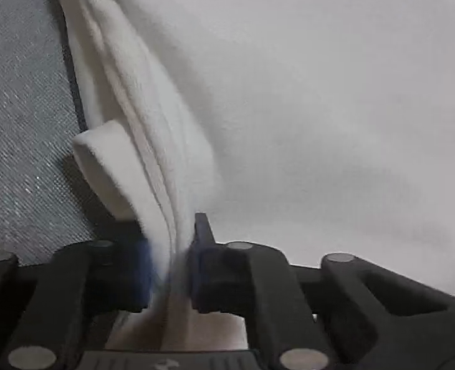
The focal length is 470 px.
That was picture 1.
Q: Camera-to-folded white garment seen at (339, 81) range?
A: 200 mm
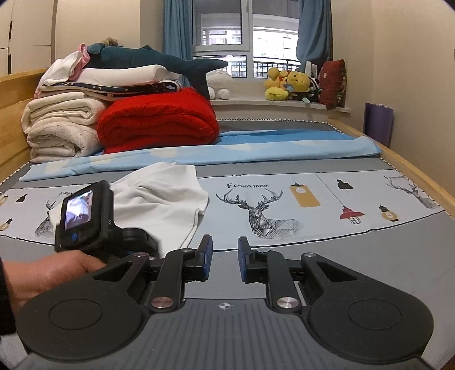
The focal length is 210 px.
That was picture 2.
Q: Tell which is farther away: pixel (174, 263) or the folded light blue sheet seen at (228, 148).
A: The folded light blue sheet seen at (228, 148)
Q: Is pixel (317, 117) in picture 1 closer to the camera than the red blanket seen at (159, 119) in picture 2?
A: Yes
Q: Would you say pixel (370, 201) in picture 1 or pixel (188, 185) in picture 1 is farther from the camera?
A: Pixel (370, 201) in picture 1
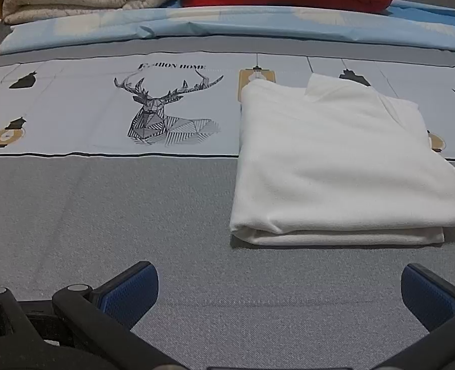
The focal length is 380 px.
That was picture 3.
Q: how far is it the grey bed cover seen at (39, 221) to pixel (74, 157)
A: 108 mm
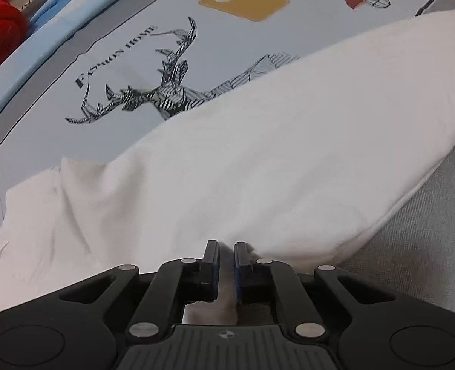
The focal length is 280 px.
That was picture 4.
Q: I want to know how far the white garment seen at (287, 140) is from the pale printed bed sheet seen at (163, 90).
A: 125 mm
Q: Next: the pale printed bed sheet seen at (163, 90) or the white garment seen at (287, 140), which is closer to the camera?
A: The white garment
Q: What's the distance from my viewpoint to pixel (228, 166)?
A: 192 mm
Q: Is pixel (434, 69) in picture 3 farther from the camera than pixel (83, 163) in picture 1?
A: Yes
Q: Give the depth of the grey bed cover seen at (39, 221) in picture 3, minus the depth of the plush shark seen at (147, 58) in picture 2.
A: -511 mm
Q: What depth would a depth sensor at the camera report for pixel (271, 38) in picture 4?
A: 241 mm
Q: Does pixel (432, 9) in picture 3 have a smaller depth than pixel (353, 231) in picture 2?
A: No
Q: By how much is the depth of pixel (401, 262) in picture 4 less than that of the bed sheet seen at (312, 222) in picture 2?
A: 327 mm
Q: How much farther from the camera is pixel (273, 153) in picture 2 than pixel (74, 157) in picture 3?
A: 336 mm
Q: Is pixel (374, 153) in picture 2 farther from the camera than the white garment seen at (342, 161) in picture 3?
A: Yes
